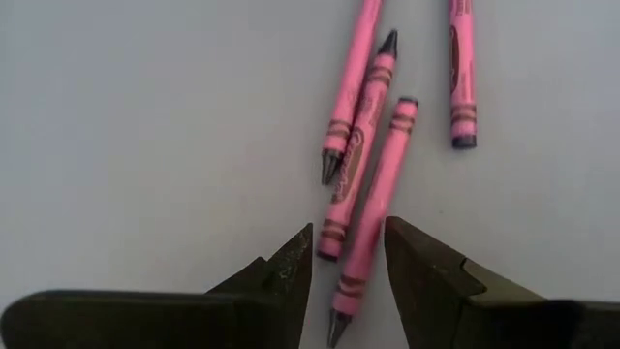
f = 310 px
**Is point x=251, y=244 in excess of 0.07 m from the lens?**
Yep.

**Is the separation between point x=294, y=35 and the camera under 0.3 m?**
Yep.

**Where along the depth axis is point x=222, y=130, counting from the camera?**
The camera is 0.123 m from point x=222, y=130.

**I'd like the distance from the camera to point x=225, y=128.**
It's 0.123 m away.

